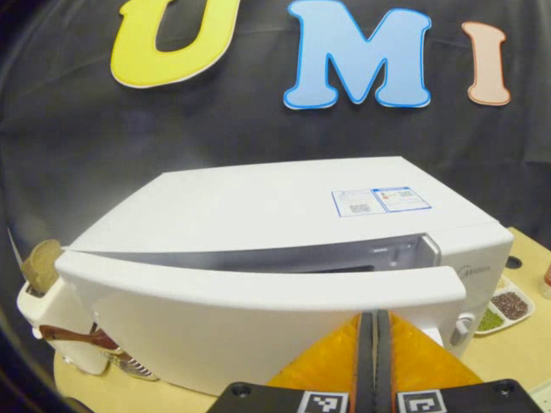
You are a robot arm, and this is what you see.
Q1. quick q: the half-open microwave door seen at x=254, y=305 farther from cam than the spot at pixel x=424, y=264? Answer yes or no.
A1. no

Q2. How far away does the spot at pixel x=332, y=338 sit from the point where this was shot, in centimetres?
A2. 11.4cm

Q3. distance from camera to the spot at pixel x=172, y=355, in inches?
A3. 7.6in

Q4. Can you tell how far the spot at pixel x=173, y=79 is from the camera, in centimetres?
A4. 50.5cm

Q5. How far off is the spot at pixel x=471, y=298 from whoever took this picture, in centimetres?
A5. 19.0cm

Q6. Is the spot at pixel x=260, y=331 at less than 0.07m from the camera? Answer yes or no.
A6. no

